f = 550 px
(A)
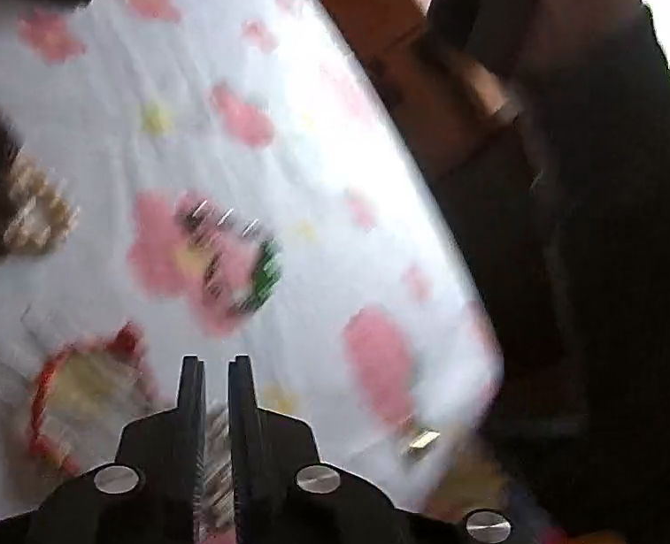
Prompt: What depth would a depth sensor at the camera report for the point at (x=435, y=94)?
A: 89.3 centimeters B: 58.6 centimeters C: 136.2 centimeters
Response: C

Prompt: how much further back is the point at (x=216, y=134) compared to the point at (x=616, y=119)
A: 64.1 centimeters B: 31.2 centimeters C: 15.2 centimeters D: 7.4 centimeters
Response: D

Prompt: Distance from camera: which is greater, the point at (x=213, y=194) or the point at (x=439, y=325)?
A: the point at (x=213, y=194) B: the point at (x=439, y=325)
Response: B

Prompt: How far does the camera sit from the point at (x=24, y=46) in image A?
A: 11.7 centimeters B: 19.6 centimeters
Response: B

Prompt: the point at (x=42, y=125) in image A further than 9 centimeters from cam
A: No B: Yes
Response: B

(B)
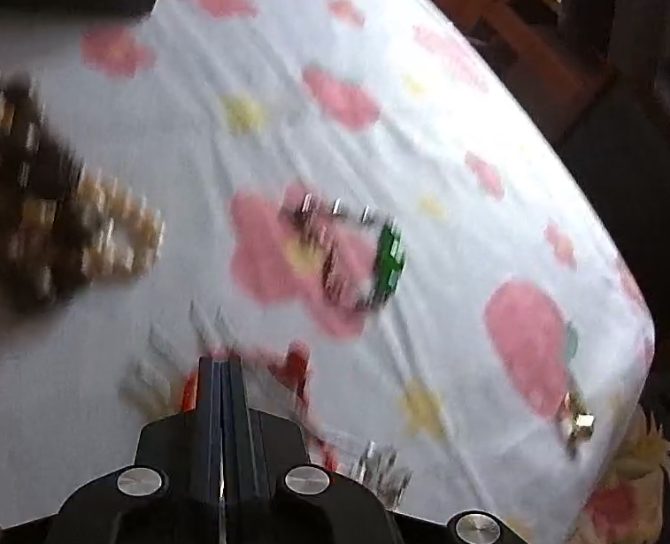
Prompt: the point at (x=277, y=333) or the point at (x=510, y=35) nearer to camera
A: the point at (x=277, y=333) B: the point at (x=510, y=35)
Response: A

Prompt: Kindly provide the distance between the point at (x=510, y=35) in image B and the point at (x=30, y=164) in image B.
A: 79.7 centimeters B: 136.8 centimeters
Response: B

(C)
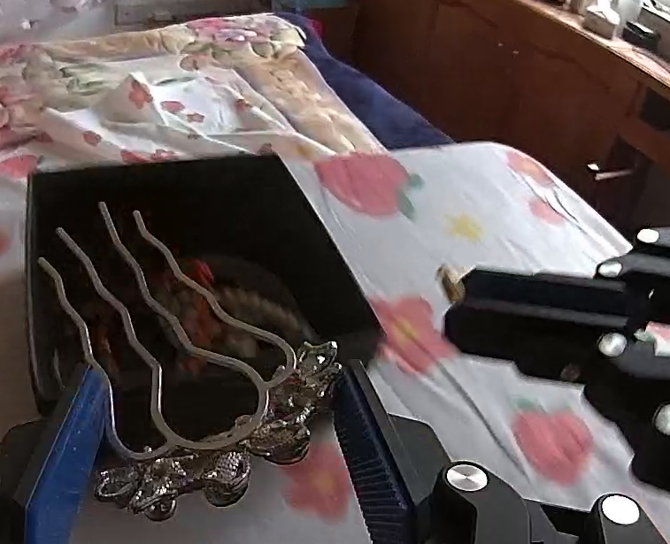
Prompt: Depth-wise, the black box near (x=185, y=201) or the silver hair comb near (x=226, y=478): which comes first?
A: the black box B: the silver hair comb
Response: B

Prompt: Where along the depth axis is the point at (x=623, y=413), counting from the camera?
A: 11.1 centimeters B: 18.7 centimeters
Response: A

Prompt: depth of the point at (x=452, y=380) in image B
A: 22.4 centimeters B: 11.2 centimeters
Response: A

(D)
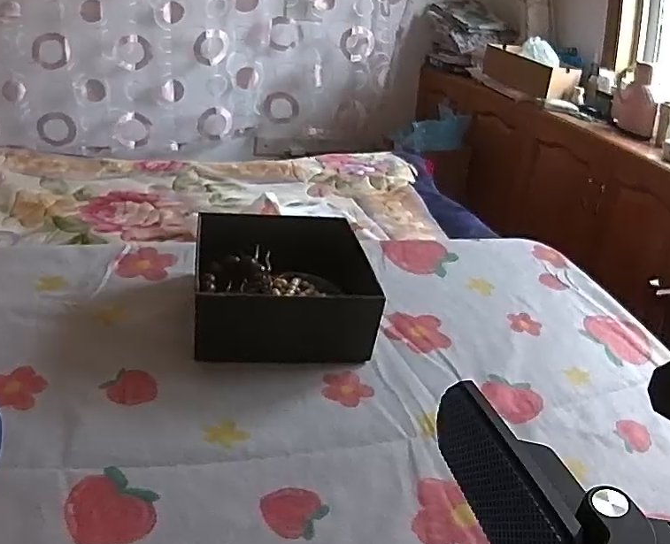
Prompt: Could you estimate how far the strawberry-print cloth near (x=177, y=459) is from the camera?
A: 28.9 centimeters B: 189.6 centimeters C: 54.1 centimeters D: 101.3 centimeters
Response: A

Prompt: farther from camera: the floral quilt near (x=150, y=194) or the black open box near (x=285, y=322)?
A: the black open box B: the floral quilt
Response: B

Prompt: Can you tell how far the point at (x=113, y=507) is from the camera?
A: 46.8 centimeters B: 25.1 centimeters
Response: B

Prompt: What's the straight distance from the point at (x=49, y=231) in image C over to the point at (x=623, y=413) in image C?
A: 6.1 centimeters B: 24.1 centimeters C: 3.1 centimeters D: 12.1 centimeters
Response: B

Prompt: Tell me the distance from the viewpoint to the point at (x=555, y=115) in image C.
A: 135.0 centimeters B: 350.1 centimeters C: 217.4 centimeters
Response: A

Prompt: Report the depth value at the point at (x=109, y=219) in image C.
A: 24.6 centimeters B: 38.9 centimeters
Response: A

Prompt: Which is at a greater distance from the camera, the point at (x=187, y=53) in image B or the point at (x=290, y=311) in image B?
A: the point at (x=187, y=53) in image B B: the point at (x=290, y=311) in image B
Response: A

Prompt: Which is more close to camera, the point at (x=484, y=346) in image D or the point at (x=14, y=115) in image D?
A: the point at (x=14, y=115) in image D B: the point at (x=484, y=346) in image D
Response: B

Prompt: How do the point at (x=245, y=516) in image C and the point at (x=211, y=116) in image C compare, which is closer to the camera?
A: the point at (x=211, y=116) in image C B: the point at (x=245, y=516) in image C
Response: B

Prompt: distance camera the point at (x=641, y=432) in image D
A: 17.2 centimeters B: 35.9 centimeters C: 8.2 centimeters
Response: B

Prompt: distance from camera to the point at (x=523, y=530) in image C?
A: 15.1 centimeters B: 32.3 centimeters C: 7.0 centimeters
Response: C

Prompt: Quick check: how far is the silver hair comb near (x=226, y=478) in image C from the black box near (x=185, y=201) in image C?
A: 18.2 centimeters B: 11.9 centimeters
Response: A

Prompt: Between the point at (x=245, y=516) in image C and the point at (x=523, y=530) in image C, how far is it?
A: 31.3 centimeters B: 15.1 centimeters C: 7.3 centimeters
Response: B

